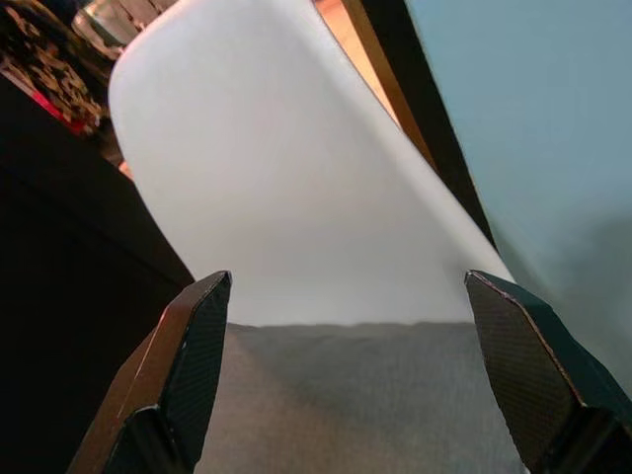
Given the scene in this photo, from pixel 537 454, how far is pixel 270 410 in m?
0.346

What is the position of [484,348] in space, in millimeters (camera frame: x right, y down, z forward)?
(42, 29, 100)

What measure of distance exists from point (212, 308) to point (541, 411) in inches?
2.81

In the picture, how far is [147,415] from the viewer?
66 millimetres

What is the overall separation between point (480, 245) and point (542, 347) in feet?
0.969

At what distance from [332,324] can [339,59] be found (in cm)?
27.5

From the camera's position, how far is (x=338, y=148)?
33.7 cm

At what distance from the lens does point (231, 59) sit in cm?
32.8

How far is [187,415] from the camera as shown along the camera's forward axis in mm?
75

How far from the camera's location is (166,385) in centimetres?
6.9

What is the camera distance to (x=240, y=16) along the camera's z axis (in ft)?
0.991

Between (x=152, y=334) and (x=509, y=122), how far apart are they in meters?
0.295

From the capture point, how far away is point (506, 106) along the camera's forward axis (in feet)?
0.935

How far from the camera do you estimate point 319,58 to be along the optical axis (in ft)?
0.979

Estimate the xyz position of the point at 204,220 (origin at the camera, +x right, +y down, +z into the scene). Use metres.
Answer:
(-0.127, -0.013, 0.453)

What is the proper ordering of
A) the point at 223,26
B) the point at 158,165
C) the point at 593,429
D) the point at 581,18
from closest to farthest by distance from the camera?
the point at 593,429 → the point at 581,18 → the point at 223,26 → the point at 158,165

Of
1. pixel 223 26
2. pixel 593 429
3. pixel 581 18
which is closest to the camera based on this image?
pixel 593 429

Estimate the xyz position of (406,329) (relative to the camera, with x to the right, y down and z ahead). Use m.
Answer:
(0.085, 0.092, 0.378)

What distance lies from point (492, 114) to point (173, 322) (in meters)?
0.286

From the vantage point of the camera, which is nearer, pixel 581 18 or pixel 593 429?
pixel 593 429

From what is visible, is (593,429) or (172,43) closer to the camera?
(593,429)

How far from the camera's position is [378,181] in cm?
33.5

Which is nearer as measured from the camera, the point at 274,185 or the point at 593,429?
the point at 593,429
